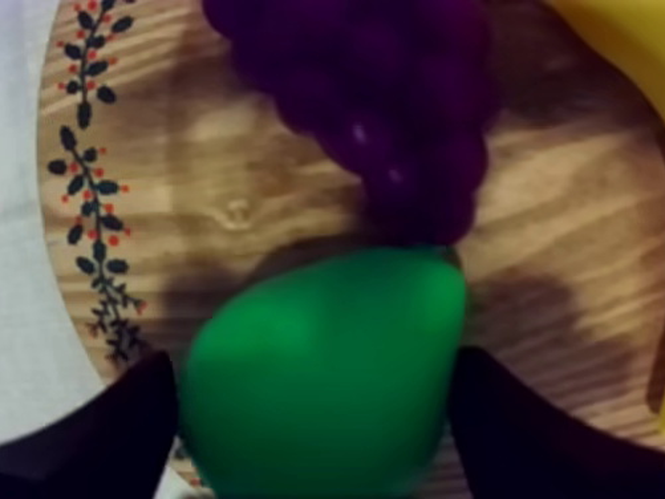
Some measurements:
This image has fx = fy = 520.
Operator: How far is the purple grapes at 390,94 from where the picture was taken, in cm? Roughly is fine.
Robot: Depth: 10 cm.
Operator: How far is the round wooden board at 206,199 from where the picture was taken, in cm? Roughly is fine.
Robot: Depth: 15 cm.
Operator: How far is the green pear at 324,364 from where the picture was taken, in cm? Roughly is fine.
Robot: Depth: 11 cm.
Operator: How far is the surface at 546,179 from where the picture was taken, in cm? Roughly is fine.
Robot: Depth: 14 cm.
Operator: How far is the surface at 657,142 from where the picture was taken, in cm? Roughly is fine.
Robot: Depth: 13 cm.
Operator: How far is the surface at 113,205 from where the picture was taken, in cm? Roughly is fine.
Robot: Depth: 15 cm.
